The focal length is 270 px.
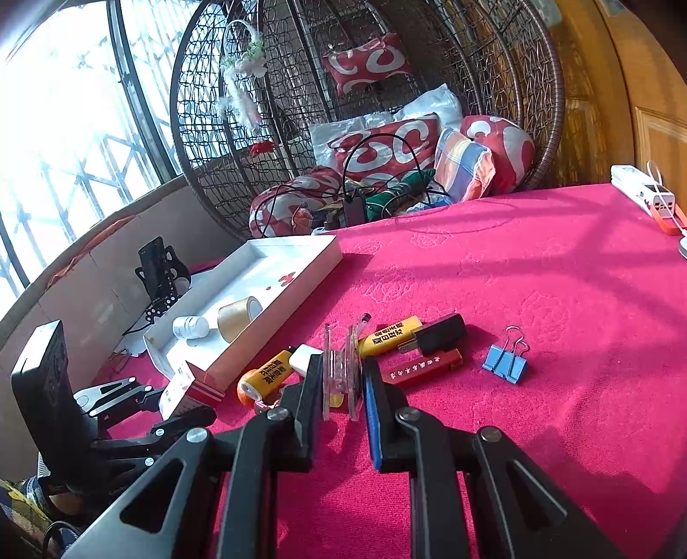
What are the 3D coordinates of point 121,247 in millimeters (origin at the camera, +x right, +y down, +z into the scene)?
(-598, -94, 537)

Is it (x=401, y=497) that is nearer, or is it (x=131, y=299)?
(x=401, y=497)

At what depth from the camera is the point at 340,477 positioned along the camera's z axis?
0.153 meters

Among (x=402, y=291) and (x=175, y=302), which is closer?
(x=402, y=291)

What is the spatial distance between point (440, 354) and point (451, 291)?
0.092m

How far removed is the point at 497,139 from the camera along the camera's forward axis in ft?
1.195

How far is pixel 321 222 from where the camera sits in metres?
0.620

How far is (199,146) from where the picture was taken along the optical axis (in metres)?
0.646

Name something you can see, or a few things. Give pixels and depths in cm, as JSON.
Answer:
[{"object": "blue binder clip", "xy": [504, 361], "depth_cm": 16.7}, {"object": "black plug", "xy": [437, 335], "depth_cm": 20.3}]

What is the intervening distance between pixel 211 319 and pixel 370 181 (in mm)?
631

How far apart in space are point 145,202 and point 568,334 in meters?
0.966

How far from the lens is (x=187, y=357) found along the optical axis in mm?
347

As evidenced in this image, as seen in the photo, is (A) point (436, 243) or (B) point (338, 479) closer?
(B) point (338, 479)

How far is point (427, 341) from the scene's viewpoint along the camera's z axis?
203 mm

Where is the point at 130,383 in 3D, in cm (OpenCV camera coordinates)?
(-19.7, 9.2, 17.6)

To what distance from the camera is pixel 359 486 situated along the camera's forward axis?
0.144 m

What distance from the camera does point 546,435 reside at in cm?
11.6

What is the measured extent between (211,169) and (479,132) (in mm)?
702
